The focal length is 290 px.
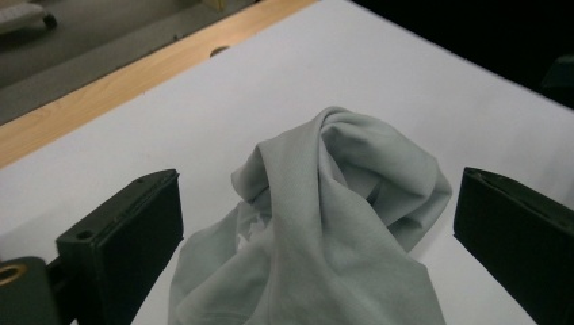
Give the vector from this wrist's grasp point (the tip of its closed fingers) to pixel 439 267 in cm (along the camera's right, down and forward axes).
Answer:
(13.5, 9.2, 16.5)

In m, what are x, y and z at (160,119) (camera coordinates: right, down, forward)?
(-0.161, -0.054, 0.372)

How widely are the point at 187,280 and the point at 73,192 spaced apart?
16.6cm

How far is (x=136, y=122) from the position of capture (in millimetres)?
369

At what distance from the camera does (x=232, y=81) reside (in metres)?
0.414

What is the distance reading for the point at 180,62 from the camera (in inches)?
17.86

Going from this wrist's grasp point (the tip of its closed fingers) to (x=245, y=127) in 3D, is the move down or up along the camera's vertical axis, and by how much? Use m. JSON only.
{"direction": "up", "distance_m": 0.051}

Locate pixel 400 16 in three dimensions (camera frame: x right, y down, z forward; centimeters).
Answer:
(24.1, -31.1, 62.4)

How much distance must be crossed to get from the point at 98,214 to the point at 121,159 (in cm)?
31.1

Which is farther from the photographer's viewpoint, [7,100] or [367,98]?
[7,100]

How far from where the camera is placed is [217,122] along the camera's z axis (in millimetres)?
373

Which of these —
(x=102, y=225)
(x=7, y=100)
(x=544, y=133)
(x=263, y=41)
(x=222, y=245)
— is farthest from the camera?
(x=7, y=100)

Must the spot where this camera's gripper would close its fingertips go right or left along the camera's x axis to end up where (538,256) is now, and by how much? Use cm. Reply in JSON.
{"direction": "right", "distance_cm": 4.7}

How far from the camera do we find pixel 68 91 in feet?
3.965

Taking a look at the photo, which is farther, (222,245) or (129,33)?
(129,33)

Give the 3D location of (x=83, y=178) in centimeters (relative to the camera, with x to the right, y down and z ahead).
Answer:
(-22.6, 1.7, 32.3)

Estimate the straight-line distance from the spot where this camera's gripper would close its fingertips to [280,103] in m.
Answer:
0.295

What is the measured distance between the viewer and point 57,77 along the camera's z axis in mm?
1247

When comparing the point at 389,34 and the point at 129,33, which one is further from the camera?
the point at 129,33

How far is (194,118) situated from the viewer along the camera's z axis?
375 millimetres

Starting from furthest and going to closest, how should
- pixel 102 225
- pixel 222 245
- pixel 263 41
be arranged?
pixel 263 41 > pixel 222 245 > pixel 102 225

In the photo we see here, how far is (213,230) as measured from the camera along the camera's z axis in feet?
0.938

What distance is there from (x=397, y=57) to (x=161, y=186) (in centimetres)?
45.6

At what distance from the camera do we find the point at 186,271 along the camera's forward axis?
268 mm

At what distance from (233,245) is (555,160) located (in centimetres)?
38.5

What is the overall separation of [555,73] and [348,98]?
0.705 feet

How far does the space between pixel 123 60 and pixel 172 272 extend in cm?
134.5
